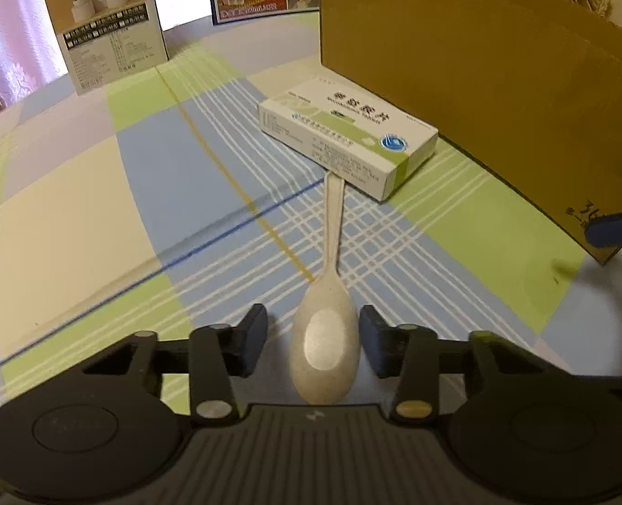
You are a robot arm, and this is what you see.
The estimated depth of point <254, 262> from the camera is 19.0 centimetres.
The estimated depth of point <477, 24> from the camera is 15.9 centimetres.
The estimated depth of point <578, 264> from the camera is 17.9 centimetres.
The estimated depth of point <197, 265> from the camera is 18.9 centimetres.
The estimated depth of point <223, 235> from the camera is 20.0 centimetres.
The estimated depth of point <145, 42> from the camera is 31.0 centimetres.
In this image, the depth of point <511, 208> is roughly 20.9 centimetres.
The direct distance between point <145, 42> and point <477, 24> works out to 35.0 centimetres.
